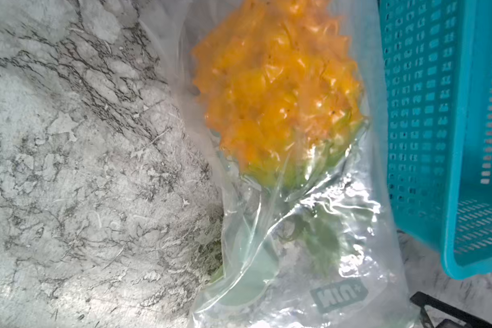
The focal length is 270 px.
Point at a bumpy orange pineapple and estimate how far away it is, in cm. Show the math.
Pixel: (277, 86)
Edges: (205, 113), (353, 60)
Apparent size = √((353 − 205)² + (113 − 60)²) = 157 px
True size ≈ 9.9 cm
Distance = focal length × true size / apparent size = 270 × 9.9 / 157 = 17.0 cm
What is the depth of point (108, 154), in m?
0.228
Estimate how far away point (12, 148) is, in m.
0.204
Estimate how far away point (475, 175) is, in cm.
39.3
